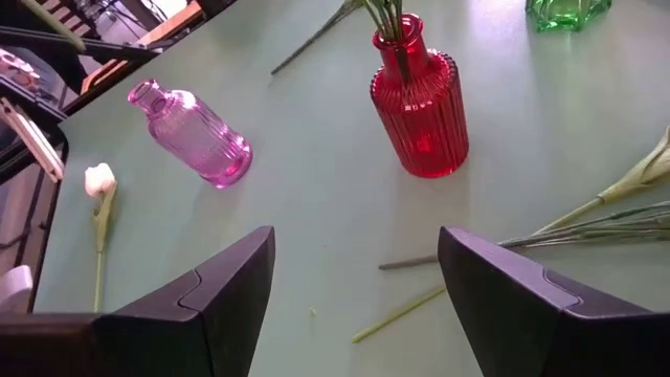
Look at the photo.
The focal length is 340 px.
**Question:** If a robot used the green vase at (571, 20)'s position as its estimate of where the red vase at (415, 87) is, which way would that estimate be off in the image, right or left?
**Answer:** Right.

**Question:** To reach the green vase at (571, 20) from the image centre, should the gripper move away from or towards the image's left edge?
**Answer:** Away from.

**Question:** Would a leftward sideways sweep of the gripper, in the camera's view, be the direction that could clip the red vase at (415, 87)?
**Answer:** No.

